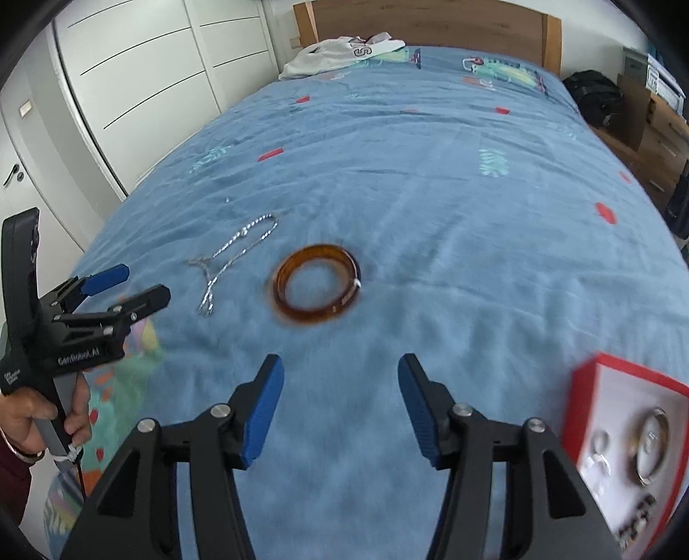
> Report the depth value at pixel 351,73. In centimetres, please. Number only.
76
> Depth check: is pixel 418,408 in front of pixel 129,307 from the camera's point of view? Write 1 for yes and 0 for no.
1
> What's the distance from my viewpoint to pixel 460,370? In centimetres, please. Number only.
16
